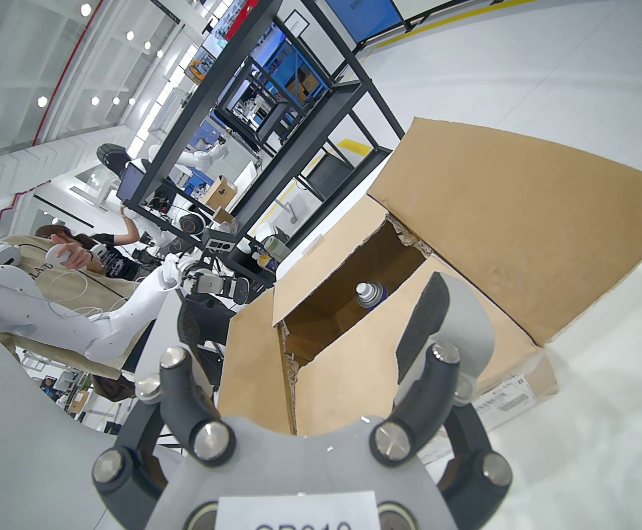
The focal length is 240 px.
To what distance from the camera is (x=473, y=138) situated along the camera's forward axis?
234 mm

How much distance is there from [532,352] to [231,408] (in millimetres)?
335

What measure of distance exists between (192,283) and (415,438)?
54.5 cm

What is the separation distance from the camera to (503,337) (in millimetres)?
163

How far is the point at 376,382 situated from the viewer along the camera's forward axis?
21.5 centimetres

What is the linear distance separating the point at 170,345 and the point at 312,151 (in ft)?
2.520

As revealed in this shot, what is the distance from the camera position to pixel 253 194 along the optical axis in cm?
94.9

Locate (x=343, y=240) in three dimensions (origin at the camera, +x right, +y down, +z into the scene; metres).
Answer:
(0.038, -0.031, 0.353)

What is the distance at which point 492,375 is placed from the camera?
0.526 feet

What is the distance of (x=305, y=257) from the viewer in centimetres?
41.4

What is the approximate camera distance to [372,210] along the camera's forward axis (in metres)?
0.340

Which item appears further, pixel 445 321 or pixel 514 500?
pixel 514 500

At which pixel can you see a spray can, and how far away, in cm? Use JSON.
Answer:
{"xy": [369, 293], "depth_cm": 31.6}

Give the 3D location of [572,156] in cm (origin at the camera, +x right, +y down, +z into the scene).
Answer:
(18.0, -7.6, 15.6)

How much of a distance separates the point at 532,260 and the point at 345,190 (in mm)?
1140

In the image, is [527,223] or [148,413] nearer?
[148,413]

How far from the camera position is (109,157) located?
1.320 metres

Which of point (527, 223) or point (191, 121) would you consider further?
point (191, 121)
